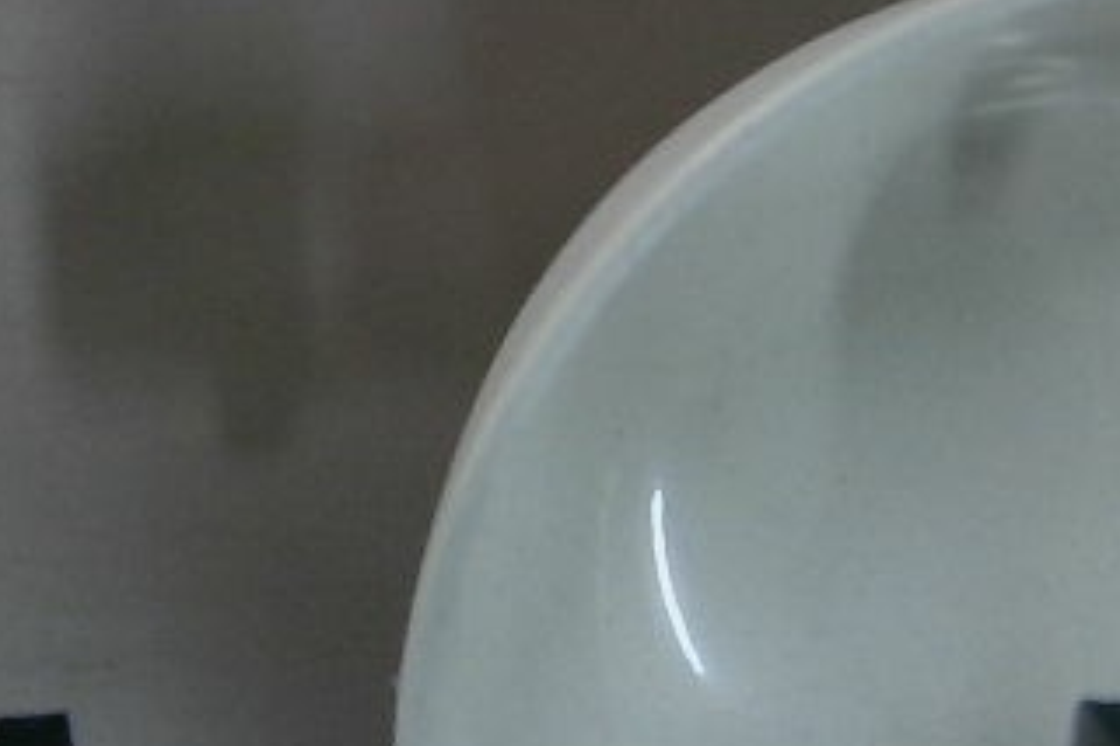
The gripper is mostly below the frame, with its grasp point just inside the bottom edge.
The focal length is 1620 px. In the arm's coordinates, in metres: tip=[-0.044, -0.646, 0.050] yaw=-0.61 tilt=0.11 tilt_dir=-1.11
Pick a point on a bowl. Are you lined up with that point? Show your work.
Bowl: at (1069, 344)
Spot straight below the gripper: (494, 534)
Error right in the image ≈ 0.076 m
Error up in the image ≈ 0.022 m
Image right, in the arm's axes = (cos(yaw), sin(yaw)) = (cos(-0.61), sin(-0.61)) = (0.820, -0.573)
Image up, in the arm's axes = (-sin(yaw), cos(yaw)) = (0.573, 0.820)
Move = error right × image right + error up × image up = 0.076 × (0.820, -0.573) + 0.022 × (0.573, 0.820) = (0.075, -0.026) m
Target = tip + move = (-0.044, -0.646) + (0.075, -0.026) = (0.031, -0.672) m
Length of the move = √(0.075² + (-0.026)²) = 0.079 m
Lined up (within 0.02 m)? 0.079 ≥ 0.02, so no
